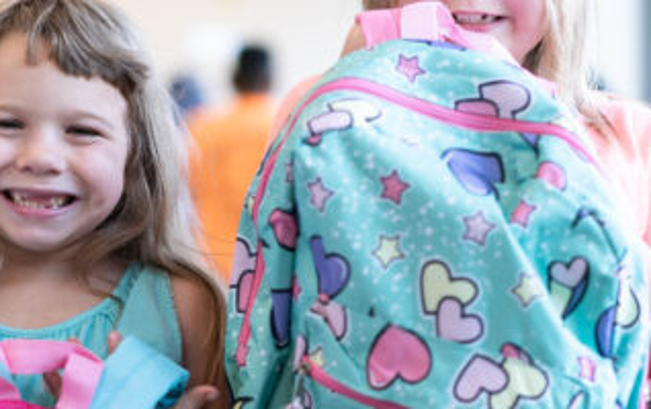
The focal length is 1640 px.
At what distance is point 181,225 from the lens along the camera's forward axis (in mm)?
1456

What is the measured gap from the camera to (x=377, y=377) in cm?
112

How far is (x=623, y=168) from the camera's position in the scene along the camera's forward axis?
4.66ft

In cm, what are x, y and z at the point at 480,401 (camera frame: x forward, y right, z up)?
(110, 10, -13)

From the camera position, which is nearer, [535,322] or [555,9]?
[535,322]

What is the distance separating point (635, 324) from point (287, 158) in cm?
27

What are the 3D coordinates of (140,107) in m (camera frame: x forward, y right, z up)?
(1.42, -0.16, 0.08)

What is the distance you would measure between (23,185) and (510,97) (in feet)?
1.37

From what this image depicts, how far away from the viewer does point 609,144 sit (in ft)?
4.67

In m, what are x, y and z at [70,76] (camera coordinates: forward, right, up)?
(1.37, -0.21, 0.11)

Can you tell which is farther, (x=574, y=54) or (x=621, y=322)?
(x=574, y=54)

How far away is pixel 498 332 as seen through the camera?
111cm

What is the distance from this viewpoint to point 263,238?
119cm

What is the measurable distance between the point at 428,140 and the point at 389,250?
92 millimetres

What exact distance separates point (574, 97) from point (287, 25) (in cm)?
721

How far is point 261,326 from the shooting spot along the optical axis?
118cm

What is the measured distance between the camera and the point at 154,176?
143cm

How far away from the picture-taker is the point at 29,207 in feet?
4.44

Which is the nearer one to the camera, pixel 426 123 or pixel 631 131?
pixel 426 123

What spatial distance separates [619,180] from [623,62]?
7.02m

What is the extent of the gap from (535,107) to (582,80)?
26 cm
